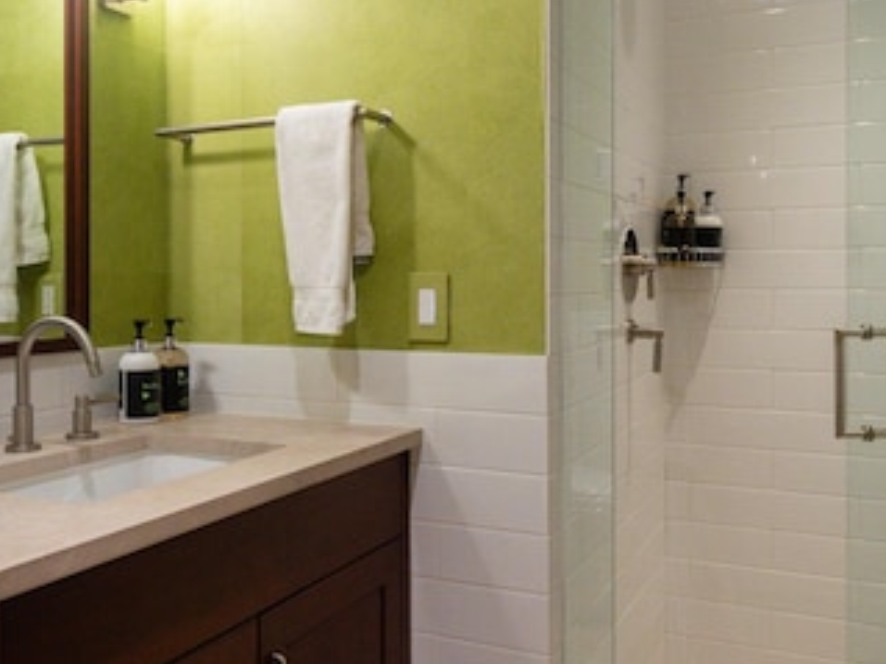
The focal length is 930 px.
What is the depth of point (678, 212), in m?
2.65
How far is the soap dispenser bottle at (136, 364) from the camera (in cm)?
197.9
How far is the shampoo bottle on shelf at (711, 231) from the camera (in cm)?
264.1
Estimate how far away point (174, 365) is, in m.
2.06
